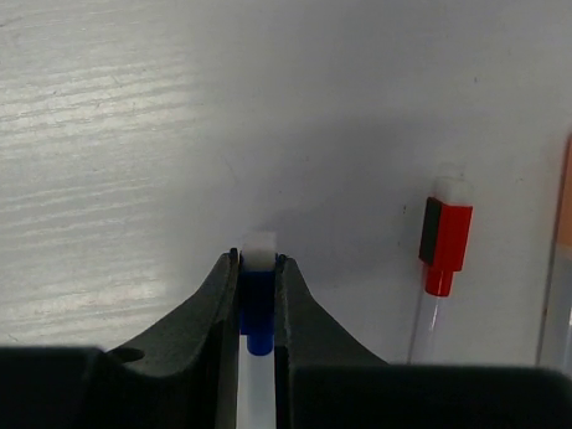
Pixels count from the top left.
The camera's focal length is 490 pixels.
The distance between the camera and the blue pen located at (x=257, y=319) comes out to 141 mm.
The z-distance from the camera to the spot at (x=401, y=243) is 175 mm.
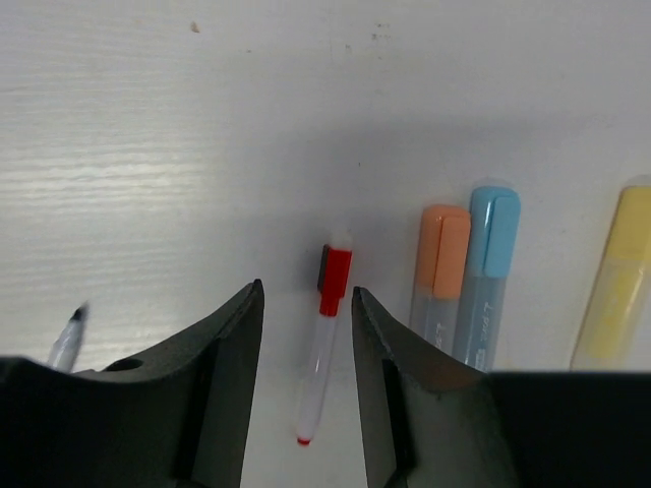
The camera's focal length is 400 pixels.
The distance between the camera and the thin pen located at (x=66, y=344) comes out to 178 mm.
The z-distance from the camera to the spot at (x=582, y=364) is 237 mm.
